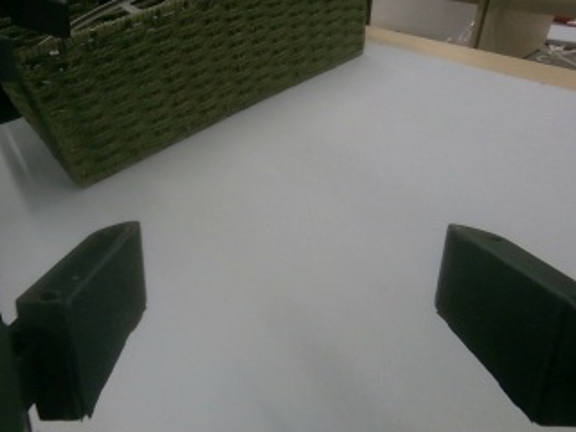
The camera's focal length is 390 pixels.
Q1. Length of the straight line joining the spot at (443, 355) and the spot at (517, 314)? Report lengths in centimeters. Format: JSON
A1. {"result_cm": 14}

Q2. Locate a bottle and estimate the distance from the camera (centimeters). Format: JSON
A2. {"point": null, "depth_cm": null}

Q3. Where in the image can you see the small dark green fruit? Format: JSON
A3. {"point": null}

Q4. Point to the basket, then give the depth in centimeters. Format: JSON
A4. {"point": [216, 72], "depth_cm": 38}

